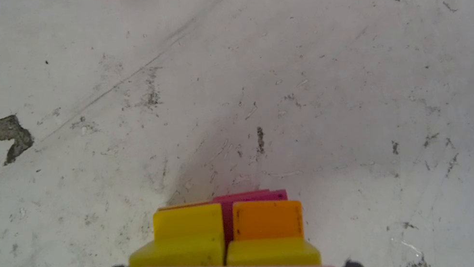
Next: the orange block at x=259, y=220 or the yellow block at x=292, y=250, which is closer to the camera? yellow block
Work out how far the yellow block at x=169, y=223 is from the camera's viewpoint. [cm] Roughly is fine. 13
